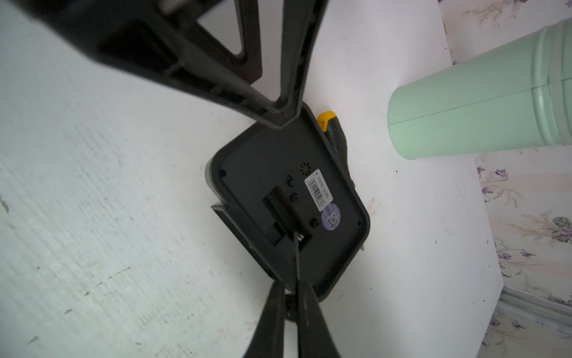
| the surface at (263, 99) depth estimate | 8.3 centimetres |
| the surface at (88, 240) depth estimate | 13.2 centimetres |
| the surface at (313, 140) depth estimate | 17.9 centimetres |
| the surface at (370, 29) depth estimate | 27.3 centimetres |
